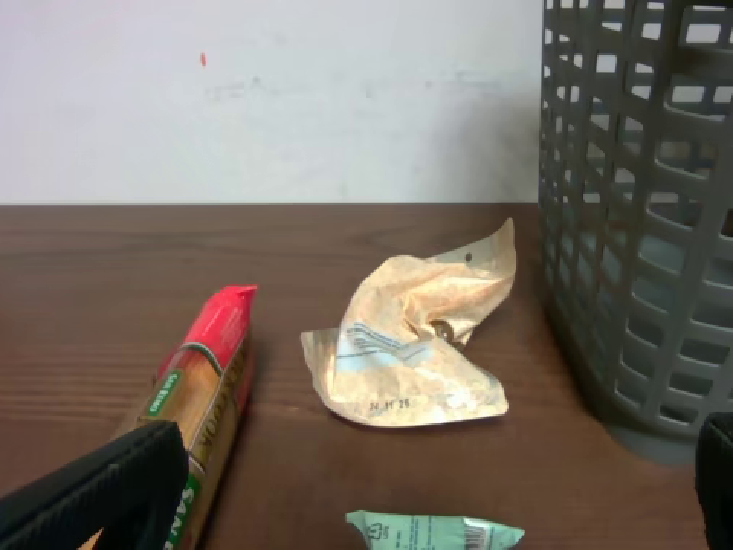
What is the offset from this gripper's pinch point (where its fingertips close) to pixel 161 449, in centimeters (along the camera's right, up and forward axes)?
(-4.4, 0.4, -0.7)

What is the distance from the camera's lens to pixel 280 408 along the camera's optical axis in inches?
13.32

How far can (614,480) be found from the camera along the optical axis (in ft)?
0.886

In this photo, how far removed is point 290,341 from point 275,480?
0.129m

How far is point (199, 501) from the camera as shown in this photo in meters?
0.096

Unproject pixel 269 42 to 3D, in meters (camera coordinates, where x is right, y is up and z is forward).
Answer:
(-0.103, 0.252, 0.549)

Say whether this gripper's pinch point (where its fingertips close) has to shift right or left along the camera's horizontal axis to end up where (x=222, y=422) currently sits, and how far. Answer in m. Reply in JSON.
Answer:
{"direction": "left", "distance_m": 0.086}

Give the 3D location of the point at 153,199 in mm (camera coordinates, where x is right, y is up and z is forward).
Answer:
(-267, 96, 657)

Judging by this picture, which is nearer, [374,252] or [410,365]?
[410,365]

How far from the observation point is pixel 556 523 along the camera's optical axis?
0.252 meters

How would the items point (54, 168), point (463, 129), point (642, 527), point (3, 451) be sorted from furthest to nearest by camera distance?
point (54, 168) → point (463, 129) → point (3, 451) → point (642, 527)

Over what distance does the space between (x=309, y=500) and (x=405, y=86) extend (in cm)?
44.4

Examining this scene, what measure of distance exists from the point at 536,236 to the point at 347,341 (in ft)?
0.997

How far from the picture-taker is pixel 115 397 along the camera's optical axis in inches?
14.09

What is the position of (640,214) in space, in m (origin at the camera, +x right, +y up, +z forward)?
(0.123, 0.027, 0.211)

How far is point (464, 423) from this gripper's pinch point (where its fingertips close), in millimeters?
236

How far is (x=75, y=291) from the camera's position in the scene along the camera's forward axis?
484mm

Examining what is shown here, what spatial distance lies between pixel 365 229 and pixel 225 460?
1.091 ft

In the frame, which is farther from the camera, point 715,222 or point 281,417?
point 281,417

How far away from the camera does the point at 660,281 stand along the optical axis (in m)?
0.213

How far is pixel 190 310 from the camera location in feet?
1.463

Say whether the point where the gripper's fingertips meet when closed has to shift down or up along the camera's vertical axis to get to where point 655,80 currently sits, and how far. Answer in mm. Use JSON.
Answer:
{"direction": "up", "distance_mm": 110}

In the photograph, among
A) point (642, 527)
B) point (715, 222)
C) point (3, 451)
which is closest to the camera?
point (715, 222)

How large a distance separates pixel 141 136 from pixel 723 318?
2.026ft

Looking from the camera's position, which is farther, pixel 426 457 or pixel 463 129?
pixel 463 129

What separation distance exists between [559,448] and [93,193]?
0.623 m

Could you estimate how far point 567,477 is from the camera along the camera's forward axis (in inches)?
10.82
